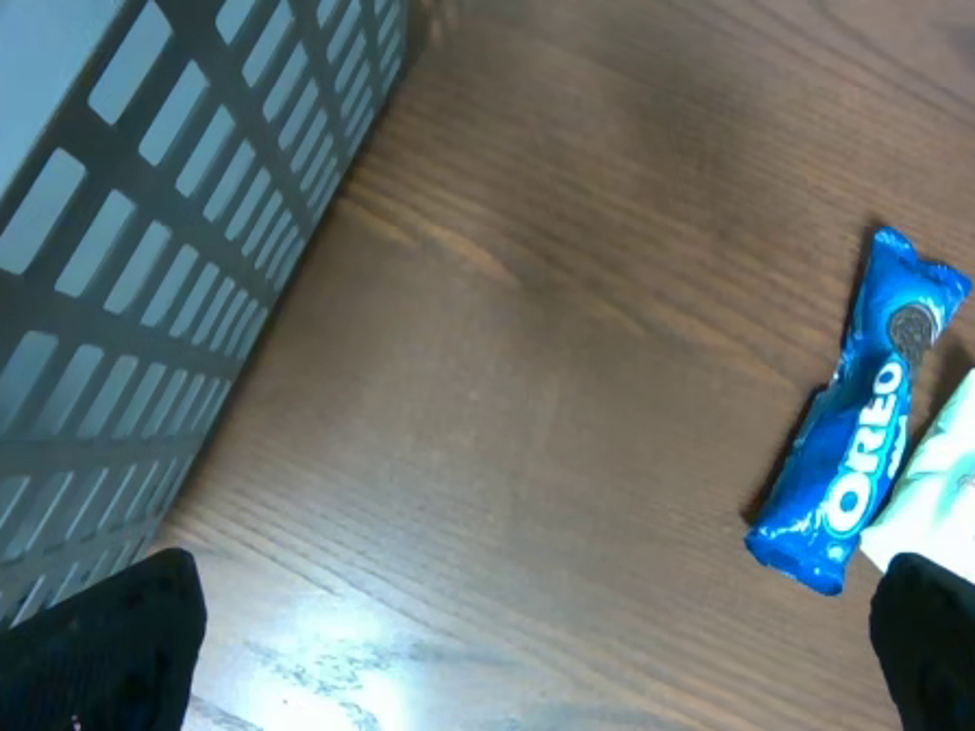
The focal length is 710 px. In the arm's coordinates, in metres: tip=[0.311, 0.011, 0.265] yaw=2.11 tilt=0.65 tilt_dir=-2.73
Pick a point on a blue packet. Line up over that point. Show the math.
Blue packet: pixel (841, 468)
Spot straight below the gripper: (476, 505)
Gap right in the image ≈ 0.174 m
Gap up in the image ≈ 0.020 m
Image right, in the arm's axes = (cos(yaw), sin(yaw)) = (cos(2.11), sin(2.11)) = (-0.513, 0.858)
Image up, in the arm's axes = (-sin(yaw), cos(yaw)) = (-0.858, -0.513)
Move = gap right × image right + gap up × image up = 0.174 × (-0.513, 0.858) + 0.020 × (-0.858, -0.513) = (-0.106, 0.139) m
Goal = tip + move = (0.311, 0.011) + (-0.106, 0.139) = (0.205, 0.150) m
Length of the move = √((-0.106)² + 0.139²) = 0.175 m
Lined up to begin with (within 0.02 m)? 0.175 ≥ 0.02, so no
